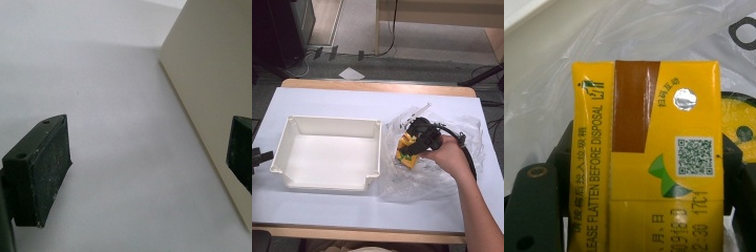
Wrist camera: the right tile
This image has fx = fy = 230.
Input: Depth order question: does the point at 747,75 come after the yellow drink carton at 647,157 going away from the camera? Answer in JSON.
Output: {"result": true}
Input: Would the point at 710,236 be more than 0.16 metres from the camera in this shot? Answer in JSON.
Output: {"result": false}
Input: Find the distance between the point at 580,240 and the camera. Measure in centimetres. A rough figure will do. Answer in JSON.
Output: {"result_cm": 7}
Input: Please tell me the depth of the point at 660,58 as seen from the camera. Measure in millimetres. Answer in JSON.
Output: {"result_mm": 177}
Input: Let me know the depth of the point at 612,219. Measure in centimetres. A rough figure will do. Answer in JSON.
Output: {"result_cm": 7}
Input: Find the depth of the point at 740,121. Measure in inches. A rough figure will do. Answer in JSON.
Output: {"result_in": 7}
